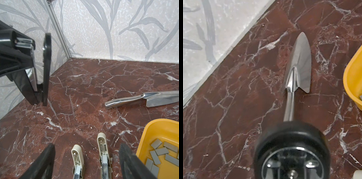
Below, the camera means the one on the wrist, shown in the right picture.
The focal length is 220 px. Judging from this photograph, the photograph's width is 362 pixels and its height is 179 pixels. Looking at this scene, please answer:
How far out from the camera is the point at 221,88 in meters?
0.565

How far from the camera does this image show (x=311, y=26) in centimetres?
53.3

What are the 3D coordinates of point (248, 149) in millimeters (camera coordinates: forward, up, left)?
(456, -113, 46)

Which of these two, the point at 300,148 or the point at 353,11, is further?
the point at 353,11

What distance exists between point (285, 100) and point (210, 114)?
190 millimetres

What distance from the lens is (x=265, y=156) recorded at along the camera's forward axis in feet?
0.331

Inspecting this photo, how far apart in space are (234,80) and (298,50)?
17.4cm

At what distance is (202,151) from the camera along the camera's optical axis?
0.503 metres

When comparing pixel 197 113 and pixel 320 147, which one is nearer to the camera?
pixel 320 147

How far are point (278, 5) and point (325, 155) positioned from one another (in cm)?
57.5

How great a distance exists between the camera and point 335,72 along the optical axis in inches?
17.72

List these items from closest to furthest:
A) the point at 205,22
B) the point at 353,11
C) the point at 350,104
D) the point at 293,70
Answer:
the point at 350,104 < the point at 293,70 < the point at 353,11 < the point at 205,22

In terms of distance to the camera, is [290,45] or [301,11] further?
[301,11]

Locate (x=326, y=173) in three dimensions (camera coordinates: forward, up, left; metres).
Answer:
(0.104, -0.037, -0.026)

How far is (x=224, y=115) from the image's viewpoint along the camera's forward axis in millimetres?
522

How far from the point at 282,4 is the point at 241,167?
0.410 metres

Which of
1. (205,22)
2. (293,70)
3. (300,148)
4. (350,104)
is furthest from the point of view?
(205,22)

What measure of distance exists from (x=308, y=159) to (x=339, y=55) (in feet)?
1.305

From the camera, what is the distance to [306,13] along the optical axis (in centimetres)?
55.9

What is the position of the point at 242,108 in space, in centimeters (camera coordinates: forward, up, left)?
(50.9, -4.0, 6.5)

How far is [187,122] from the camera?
563mm

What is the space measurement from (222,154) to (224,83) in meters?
0.167

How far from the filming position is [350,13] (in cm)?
50.0
